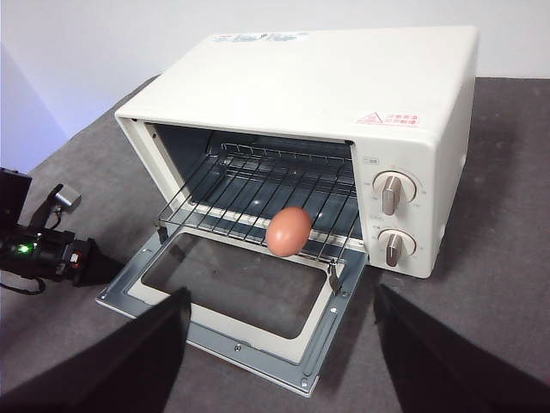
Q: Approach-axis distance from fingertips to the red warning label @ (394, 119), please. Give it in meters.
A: Looks like 0.220 m.
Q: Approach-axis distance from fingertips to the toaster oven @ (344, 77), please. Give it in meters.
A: Looks like 0.305 m.
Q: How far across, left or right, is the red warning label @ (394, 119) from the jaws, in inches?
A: It's 3.6 in right.
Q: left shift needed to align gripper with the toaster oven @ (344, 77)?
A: No
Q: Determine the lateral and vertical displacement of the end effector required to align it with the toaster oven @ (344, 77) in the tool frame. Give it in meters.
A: It's 0.062 m right and 0.050 m up.
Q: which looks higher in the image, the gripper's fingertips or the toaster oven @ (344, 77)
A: In the image, the toaster oven @ (344, 77) appears higher than the gripper's fingertips.
